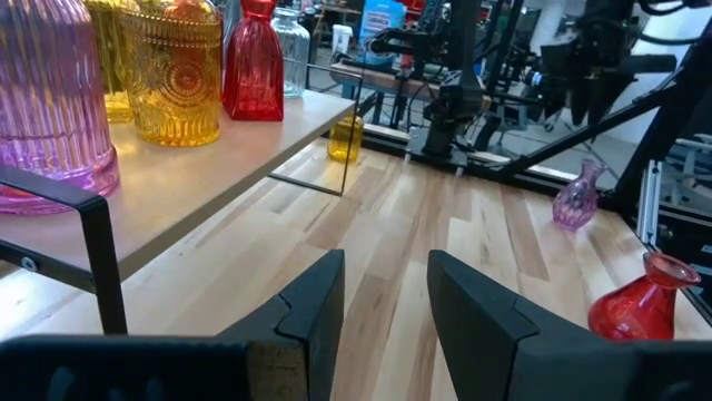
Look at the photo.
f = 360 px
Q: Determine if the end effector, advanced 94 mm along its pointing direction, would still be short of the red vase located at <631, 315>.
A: Yes
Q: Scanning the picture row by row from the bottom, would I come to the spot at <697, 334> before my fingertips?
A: Yes.
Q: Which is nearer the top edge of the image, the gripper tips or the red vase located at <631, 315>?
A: The gripper tips are closer to the top edge than the red vase located at <631, 315>.
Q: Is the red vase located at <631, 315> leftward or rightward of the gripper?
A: Right.
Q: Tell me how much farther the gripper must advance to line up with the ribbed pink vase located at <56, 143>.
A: The ribbed pink vase located at <56, 143>: 7.0 cm.
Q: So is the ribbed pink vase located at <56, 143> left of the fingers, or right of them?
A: Easy: left.
